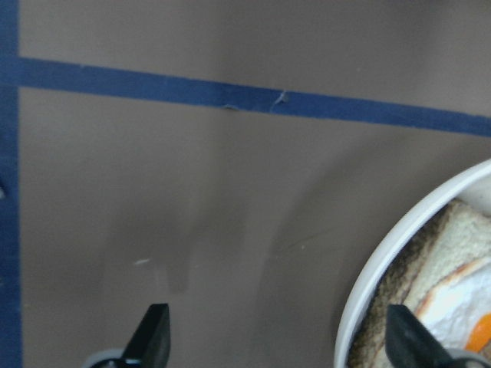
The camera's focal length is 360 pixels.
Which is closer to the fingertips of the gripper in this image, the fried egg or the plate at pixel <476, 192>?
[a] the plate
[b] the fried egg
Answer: b
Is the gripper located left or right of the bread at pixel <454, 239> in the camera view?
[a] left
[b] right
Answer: a
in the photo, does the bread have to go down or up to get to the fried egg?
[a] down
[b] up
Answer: a
